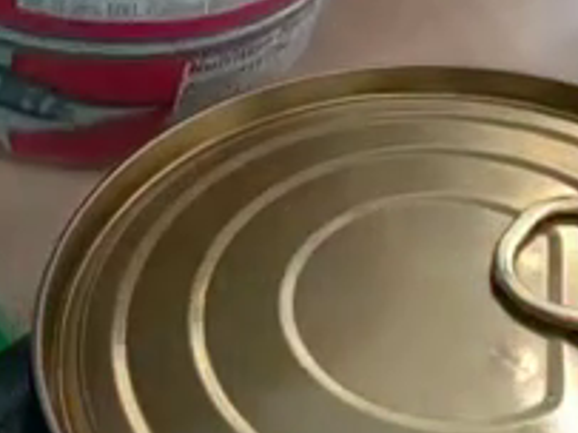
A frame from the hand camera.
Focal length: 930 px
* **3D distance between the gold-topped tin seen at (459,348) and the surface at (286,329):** 1.7 cm
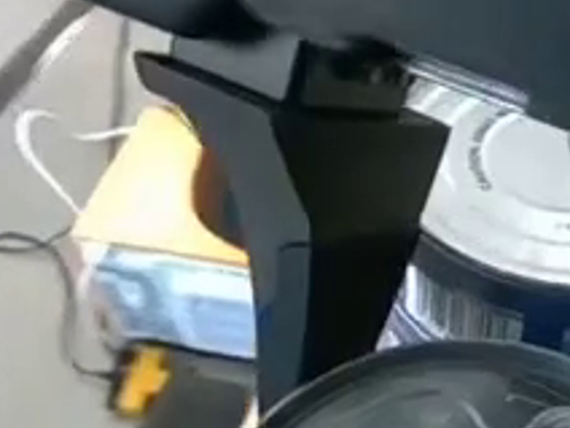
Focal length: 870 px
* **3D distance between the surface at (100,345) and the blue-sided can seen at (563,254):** 132.7 cm
